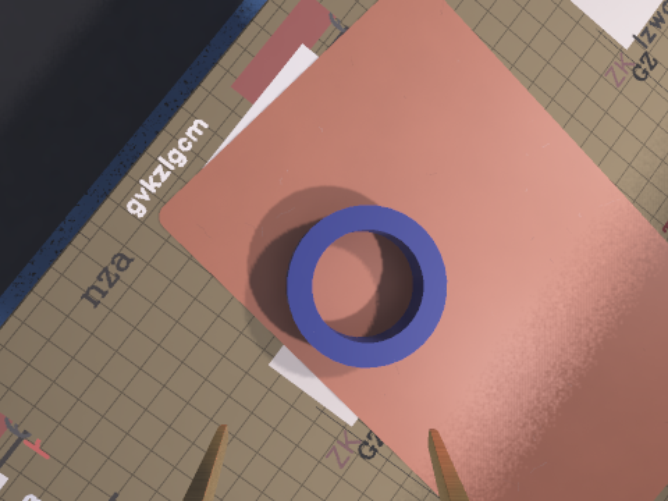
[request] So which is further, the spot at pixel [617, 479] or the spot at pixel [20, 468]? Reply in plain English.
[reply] My answer is the spot at pixel [617, 479].
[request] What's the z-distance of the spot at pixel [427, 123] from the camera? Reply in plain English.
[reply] The depth is 356 millimeters.
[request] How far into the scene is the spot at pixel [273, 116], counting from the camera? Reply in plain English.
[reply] 341 millimeters, roughly.
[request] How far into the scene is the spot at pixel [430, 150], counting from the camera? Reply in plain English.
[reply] 356 millimeters, roughly.
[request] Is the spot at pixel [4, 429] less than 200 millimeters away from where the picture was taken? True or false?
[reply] false
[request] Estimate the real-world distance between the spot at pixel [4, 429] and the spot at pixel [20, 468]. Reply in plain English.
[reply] Best guess: 28 millimeters.
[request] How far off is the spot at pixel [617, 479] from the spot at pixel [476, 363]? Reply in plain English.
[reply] roughly 143 millimeters
